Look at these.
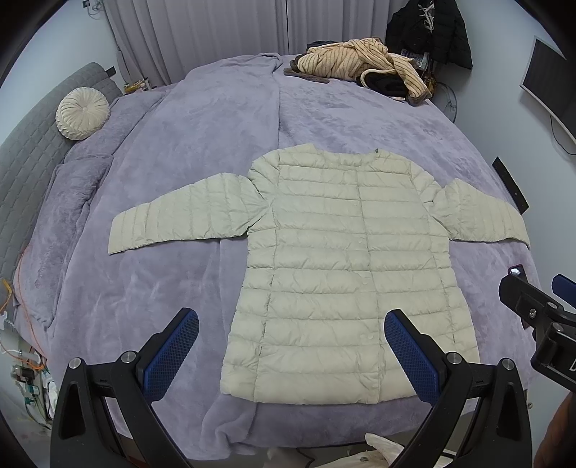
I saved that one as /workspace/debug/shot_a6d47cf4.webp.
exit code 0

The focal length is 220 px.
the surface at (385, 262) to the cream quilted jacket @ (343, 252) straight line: 3.3 inches
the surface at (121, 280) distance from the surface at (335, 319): 18.6 inches
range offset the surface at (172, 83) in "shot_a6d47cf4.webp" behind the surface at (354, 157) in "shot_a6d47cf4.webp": 36.2 inches
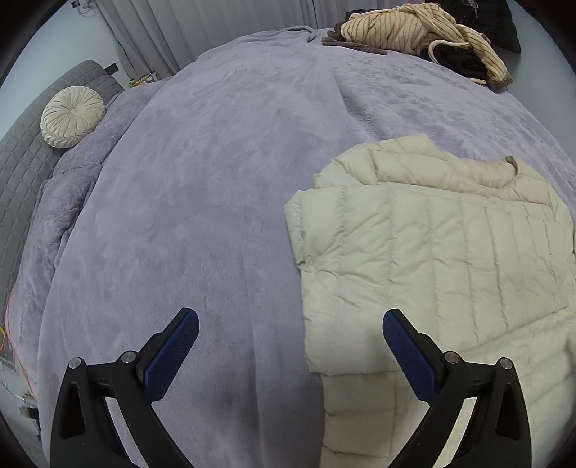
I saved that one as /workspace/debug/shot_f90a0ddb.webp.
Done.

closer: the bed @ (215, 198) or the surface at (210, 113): the bed @ (215, 198)
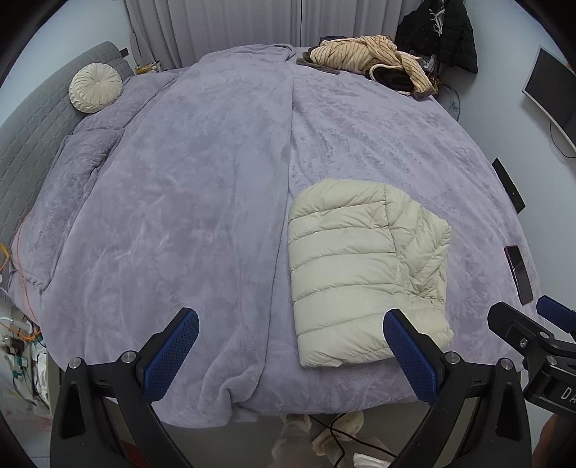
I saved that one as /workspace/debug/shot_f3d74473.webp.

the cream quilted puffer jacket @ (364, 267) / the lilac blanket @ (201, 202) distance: 13.9 inches
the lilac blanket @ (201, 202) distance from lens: 17.8 inches
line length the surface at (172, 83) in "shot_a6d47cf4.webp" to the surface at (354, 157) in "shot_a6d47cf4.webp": 79.0 inches
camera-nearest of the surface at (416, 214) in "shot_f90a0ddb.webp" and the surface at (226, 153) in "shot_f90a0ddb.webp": the surface at (416, 214) in "shot_f90a0ddb.webp"
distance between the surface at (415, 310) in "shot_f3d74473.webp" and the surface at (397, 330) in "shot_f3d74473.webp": 8.2 inches
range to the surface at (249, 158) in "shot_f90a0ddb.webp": 11.2 inches
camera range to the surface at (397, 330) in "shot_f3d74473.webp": 3.7 inches
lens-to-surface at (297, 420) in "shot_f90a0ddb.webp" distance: 5.9 inches
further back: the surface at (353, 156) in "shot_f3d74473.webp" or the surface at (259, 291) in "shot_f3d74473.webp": the surface at (353, 156) in "shot_f3d74473.webp"
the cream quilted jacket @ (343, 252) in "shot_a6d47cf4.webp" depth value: 15.7 inches
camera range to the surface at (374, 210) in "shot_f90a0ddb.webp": 7.1 inches
